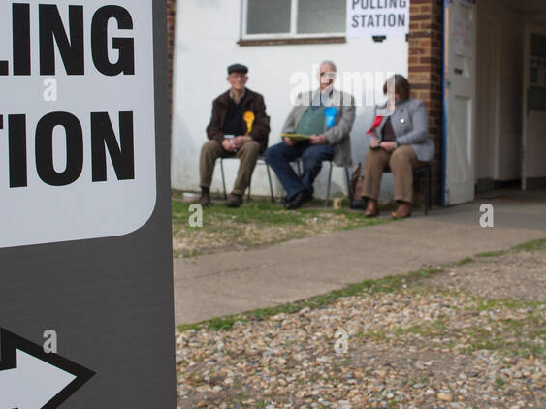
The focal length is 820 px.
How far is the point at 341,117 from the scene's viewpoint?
9.03 m

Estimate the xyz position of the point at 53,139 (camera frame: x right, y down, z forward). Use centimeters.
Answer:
(-38, -12, 144)

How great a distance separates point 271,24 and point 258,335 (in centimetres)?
701

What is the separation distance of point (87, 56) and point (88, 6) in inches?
3.6

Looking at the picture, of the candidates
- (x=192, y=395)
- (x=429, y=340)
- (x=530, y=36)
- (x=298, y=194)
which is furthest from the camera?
(x=530, y=36)

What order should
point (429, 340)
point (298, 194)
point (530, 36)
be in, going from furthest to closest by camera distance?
point (530, 36)
point (298, 194)
point (429, 340)

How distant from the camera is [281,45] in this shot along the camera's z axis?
33.2 ft

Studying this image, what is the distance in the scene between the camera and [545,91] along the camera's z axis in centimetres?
1233

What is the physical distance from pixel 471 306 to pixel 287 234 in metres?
2.99

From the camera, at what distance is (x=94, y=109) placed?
1466 millimetres

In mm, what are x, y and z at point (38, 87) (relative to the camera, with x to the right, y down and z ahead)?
(-398, -201, 1421)

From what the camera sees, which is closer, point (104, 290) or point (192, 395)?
point (104, 290)

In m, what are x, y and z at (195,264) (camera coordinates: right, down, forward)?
(-0.54, 0.41, 5.87)

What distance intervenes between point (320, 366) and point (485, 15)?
8.39 metres

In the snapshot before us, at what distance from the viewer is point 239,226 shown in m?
7.76

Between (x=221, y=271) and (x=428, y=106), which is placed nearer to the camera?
(x=221, y=271)

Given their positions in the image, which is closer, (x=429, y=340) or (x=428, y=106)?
(x=429, y=340)

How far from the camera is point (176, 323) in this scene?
4275 millimetres

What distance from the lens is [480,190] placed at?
11.0 meters

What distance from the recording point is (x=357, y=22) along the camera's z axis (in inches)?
378

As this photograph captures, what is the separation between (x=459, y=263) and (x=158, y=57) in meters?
4.71

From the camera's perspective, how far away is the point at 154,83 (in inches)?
59.4

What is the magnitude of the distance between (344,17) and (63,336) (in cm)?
876
